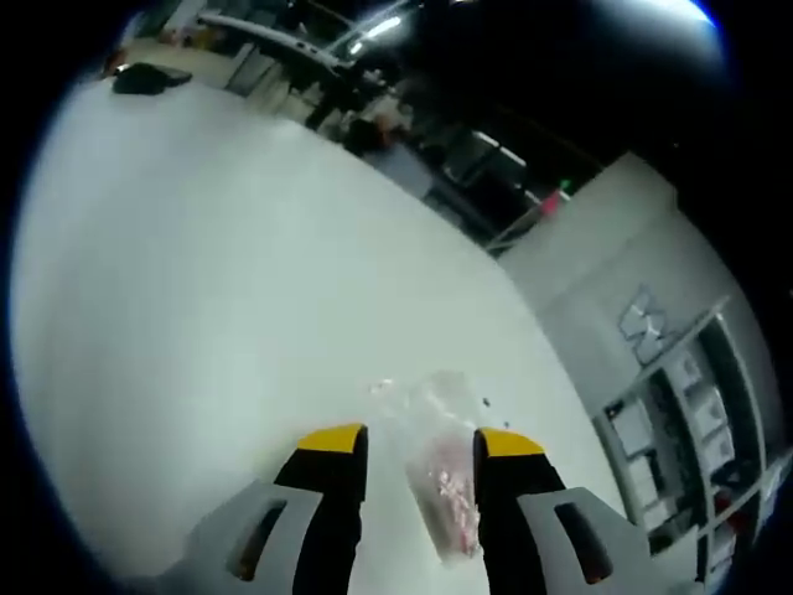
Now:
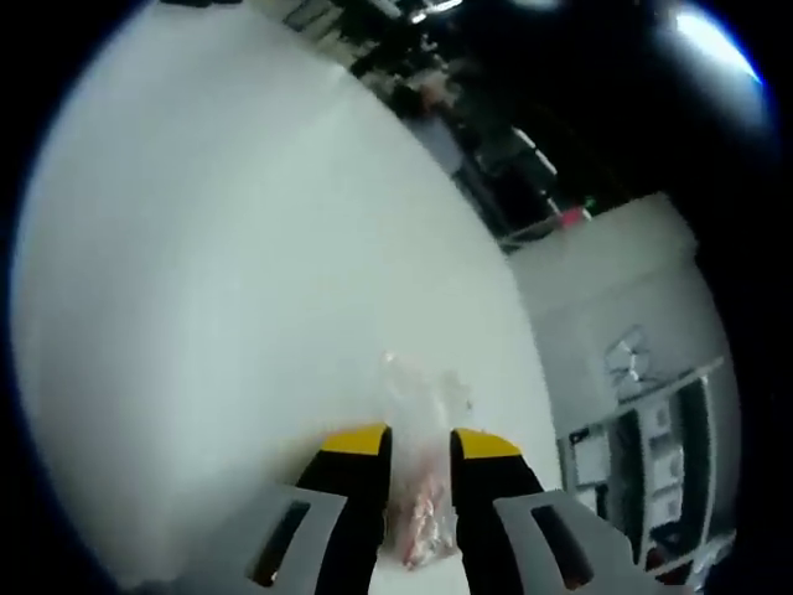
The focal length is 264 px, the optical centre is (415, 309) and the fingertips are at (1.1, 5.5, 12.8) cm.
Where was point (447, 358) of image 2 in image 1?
[454, 362]
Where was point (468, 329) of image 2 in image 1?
[471, 335]
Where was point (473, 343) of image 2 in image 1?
[479, 348]
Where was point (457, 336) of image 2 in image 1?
[461, 344]
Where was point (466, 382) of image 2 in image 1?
[478, 381]
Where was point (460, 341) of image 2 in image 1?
[465, 348]
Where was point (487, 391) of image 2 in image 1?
[504, 387]
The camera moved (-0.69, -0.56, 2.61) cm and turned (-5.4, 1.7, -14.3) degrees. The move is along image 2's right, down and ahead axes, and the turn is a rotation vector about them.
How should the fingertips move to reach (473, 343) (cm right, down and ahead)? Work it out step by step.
Same point in image 1: (479, 348)
Lens distortion: small
Corrected for the turn = (479, 348) rotated by (5.4, -1.7, 14.3) degrees = (462, 336)
Parallax in x = 462 - 473 = -11 px
Pixels from centre = 462 - 415 = 47 px
Depth = (focal length × move right - pixels from centre × move ahead) / parallax = (264 × (-0.69) - 47 × 2.61) / (-11) = (-182.16 - 122.67) / (-11) = -304.83 / (-11) = 27.7 cm
Right of the camera ≈ 6.3 cm
Down from the camera ≈ 3.7 cm
From the fingertips = (right, down, depth) - fingertips = (6.3, 3.7, 27.7) - (1.1, 5.5, 12.8) = (5.2, -1.8, 14.9) cm
Is that point where the fingertips would close? no
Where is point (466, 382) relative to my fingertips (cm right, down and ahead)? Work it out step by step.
Same point in image 1: (478, 381)
Lens distortion: too large to triangulate
Depth ≈ 23.0 cm
Right of the camera ≈ 4.7 cm
Down from the camera ≈ 6.6 cm
From the fingertips = (right, down, depth) - fingertips = (4.7, 6.6, 23.0) - (1.1, 5.5, 12.8) = (3.6, 1.1, 10.2) cm
Is that point where the fingertips would close? no
